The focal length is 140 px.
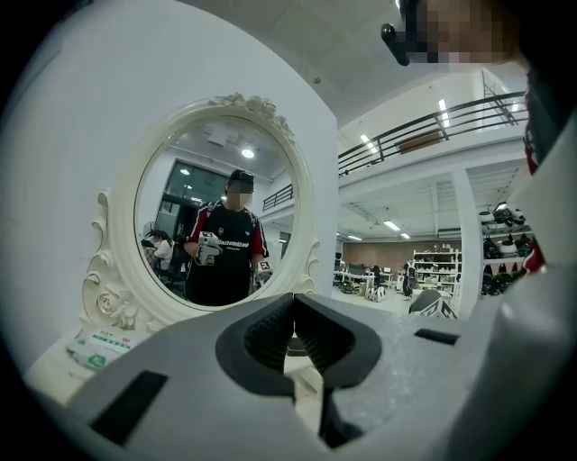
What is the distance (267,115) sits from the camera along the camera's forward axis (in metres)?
0.365

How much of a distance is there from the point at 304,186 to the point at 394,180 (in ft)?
7.897

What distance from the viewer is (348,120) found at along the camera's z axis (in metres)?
3.103

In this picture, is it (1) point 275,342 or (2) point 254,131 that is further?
(2) point 254,131

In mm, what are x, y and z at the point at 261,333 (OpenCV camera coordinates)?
(-17, 61, 67)

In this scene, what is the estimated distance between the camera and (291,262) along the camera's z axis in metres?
0.405

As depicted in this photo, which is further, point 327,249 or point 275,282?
point 327,249

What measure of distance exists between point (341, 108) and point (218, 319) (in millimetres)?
4920

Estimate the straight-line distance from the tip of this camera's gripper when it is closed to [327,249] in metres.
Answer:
0.466

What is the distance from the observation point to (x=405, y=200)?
2590 millimetres

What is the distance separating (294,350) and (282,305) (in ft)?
1.039

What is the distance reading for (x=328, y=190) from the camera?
0.578 meters

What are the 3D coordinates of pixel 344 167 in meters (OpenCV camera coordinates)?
(1.352, -1.558, 3.102)

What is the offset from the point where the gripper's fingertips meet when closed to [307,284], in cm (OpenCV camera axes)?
(4.9, 12.8, 31.7)

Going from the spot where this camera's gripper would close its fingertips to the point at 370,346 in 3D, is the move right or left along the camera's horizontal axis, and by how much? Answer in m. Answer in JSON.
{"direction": "right", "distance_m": 0.025}

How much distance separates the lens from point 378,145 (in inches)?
92.88

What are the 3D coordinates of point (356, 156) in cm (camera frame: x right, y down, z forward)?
(160.5, -178.5, 290.3)

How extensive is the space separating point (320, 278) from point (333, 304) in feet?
1.520

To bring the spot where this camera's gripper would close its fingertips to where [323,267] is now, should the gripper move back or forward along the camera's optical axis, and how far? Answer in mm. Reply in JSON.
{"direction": "forward", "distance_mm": 419}

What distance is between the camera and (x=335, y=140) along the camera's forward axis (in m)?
0.693

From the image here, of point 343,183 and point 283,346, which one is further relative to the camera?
point 343,183

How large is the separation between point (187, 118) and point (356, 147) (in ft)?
11.922

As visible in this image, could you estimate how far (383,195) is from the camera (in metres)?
2.498

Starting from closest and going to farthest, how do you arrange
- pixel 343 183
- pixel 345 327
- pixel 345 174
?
pixel 345 327
pixel 343 183
pixel 345 174

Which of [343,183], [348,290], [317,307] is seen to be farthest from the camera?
[348,290]

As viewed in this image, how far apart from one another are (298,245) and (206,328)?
38.0 centimetres

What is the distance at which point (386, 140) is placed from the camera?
239.5cm
